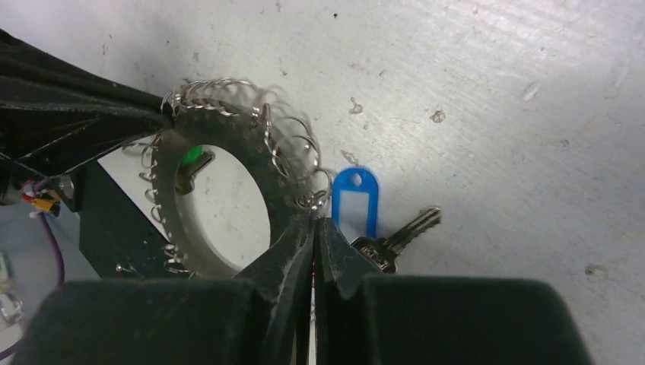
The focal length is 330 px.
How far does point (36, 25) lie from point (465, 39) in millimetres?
407

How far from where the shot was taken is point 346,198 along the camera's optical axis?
6.47 inches

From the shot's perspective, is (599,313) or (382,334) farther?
(599,313)

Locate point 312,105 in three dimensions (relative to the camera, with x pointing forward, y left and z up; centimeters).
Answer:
(16.5, 0.4, 3.8)

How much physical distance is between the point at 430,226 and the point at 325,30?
10.1 cm

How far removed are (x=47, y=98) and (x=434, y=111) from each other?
18.8cm

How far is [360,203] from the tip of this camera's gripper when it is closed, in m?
0.027

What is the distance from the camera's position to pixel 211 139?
0.649 feet

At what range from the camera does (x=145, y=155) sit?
263 mm

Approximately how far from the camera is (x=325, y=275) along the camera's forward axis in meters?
0.085

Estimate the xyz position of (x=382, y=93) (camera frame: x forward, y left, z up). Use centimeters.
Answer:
(14.4, -2.7, 3.8)

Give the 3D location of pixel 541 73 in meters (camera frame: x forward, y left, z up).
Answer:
(0.111, -0.075, 0.037)

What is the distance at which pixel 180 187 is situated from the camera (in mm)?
229

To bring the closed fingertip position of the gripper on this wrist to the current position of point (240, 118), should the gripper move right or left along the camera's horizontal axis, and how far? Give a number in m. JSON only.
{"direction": "left", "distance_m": 0.041}

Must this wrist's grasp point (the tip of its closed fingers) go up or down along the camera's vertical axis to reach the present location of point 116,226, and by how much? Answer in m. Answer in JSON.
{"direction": "down", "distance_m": 0.025}

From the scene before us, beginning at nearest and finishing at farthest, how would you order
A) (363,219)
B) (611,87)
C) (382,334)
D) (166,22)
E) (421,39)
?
(382,334), (611,87), (421,39), (363,219), (166,22)

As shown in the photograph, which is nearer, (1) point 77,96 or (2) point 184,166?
(1) point 77,96

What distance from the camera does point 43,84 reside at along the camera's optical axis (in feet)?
0.556

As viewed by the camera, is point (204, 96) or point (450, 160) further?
point (204, 96)

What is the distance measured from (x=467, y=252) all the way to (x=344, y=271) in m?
0.079

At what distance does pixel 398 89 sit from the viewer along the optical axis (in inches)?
5.49

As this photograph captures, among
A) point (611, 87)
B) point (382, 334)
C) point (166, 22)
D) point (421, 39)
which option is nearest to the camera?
point (382, 334)

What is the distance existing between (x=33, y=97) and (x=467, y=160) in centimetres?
20.6

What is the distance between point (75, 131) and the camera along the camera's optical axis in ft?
0.616

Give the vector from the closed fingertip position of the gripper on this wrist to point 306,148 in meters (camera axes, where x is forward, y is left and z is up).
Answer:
(0.023, 0.004, 0.036)

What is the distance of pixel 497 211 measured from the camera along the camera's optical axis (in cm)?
12.8
